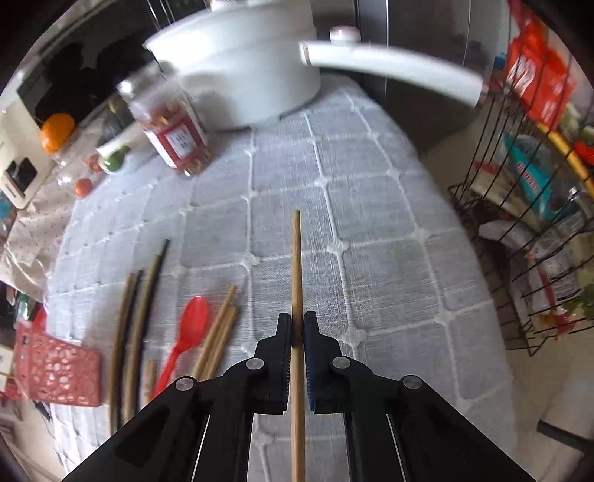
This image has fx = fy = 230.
Question: How far is the point at (254, 405) from where the picture was taken?
Answer: 6.2 centimetres

Question: How far is the single light wooden chopstick at (297, 296) from where the picture was taken?
Answer: 12.4 centimetres

Question: How far is the point at (169, 308) from where the picture was taken?
Answer: 17.6 centimetres

Question: How far is the point at (215, 83) from where the picture was taken?
Answer: 18.3 centimetres

